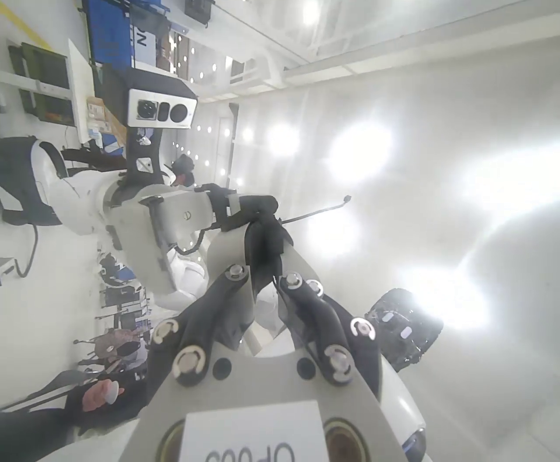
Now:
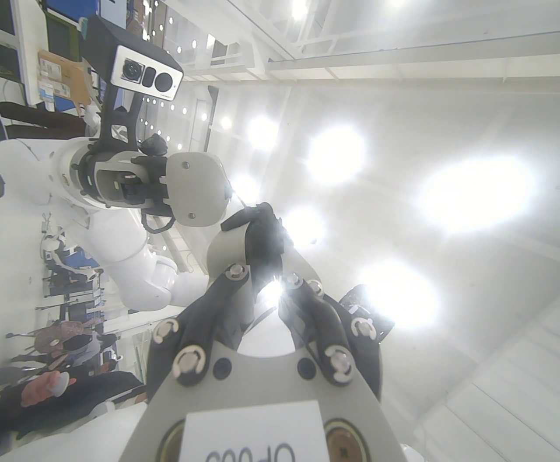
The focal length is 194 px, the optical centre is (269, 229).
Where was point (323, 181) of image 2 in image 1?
[349, 180]
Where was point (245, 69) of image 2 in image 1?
[262, 81]
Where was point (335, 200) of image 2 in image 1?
[365, 199]
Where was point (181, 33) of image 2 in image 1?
[202, 60]
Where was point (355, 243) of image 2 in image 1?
[391, 242]
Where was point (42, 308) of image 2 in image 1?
[100, 317]
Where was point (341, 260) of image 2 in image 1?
[377, 262]
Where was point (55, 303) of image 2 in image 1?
[110, 313]
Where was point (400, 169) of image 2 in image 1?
[437, 157]
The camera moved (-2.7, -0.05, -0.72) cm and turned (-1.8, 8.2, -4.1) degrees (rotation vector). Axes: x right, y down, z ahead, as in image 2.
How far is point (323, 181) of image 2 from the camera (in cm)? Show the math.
Match in image 1: (349, 180)
Lens distortion: small
With the camera's turn undone = (349, 180) rotated by (1.8, -8.2, 4.1) degrees = (322, 181)
Parallax in x = 322 - 323 = -1 px, too small to triangulate
Depth: about 453.4 cm
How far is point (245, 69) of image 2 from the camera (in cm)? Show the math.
Match in image 1: (262, 81)
Lens distortion: small
With the camera's turn undone = (262, 81) rotated by (1.8, -8.2, 4.1) degrees = (245, 68)
Parallax in y = 68 - 69 = -1 px, too small to triangulate
Depth: about 482.6 cm
